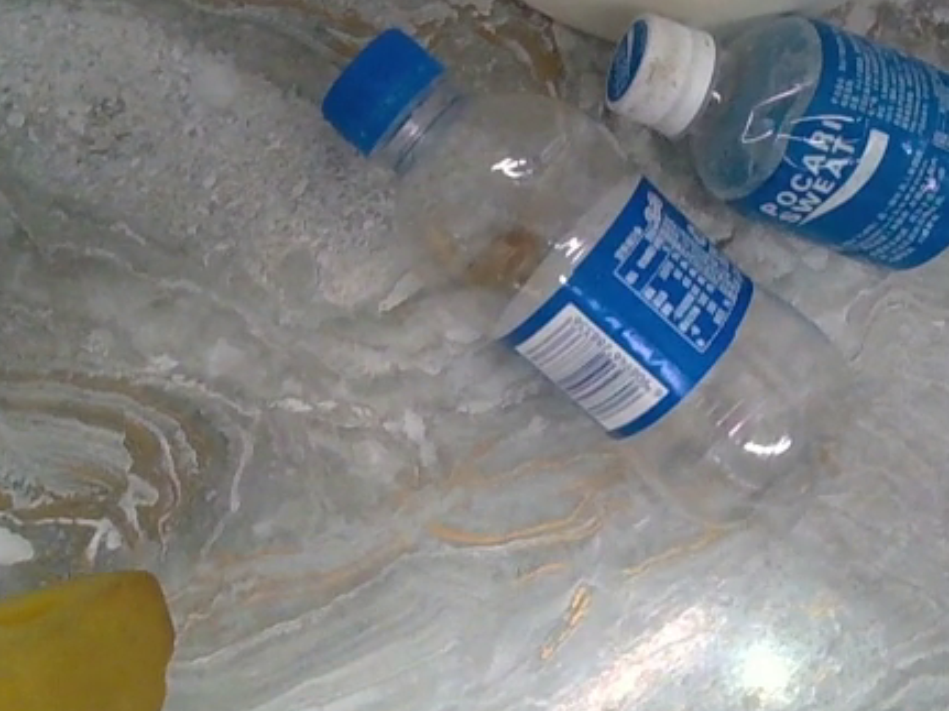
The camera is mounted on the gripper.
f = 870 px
(1) Which direction, right or left, must x grow across the image so that the blue-capped bottle @ (718, 388) gets a smaller x than the blue cap @ (390, 71)?
1) left
2) right
Solution: 1
(2) Measured horizontally, which side edge of the photo is a shorter distance from the white cap @ (666, 60): right or left?
1) right
2) left
Solution: 1
(3) Using column numbers that increase to the right, is the column of the blue cap @ (390, 71) the smaller number compared with the white cap @ (666, 60)?
1) yes
2) no
Solution: 1
(4) To keep the blue-capped bottle @ (718, 388) in view, which half of the photo should you cover, the right or left?
1) right
2) left
Solution: 2
(5) With a dark bar growing down from the image's top, would the blue-capped bottle @ (718, 388) stay uncovered longer than the blue cap @ (390, 71)?
1) no
2) yes
Solution: 2
